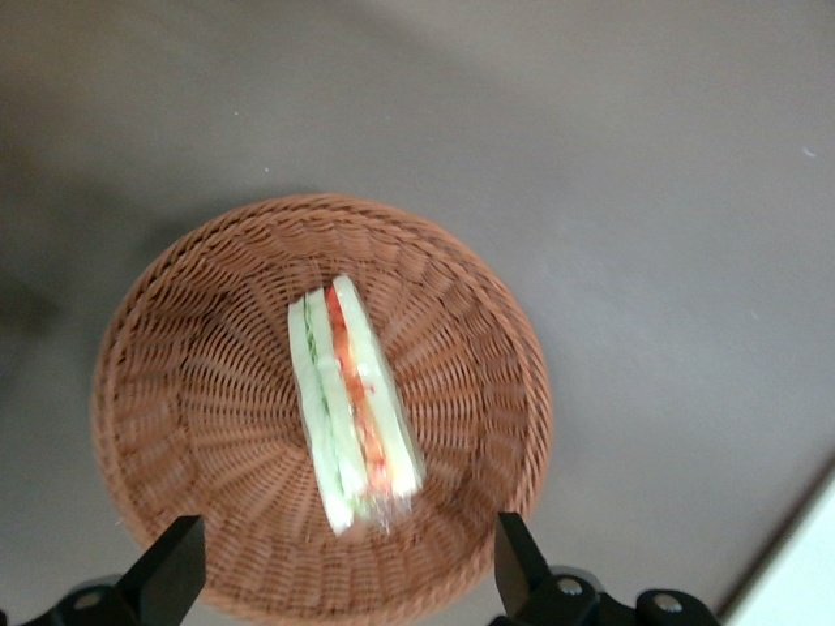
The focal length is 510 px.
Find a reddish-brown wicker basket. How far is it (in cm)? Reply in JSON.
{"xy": [198, 433], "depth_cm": 36.2}
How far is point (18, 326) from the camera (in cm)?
36.1
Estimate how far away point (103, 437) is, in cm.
31.9
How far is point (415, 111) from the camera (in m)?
0.348
